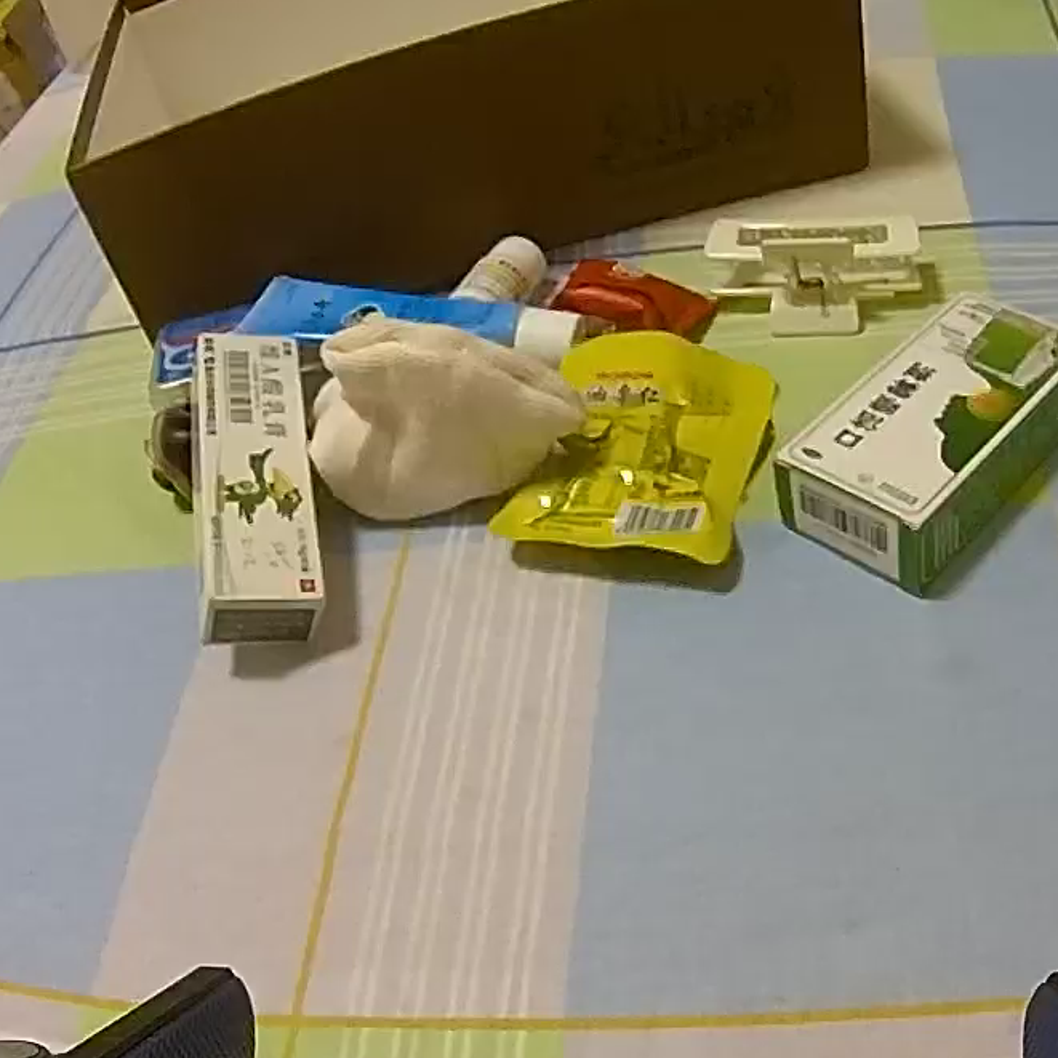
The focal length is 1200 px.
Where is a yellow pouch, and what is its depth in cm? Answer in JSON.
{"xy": [653, 471], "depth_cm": 39.6}
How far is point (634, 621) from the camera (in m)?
0.373
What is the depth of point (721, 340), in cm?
45.1
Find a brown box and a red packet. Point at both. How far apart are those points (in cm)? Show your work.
Brown box: pixel (609, 39), depth ≈ 42.5 cm
Red packet: pixel (609, 292), depth ≈ 44.7 cm
Difference in the image plane ≈ 10.3 cm
Depth difference = 44.7 - 42.5 = 2.2 cm
Distance = √(difference in the image plane² + depth difference²) = √(10.3² + 2.2²) = 10.5 cm
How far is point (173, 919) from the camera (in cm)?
33.6
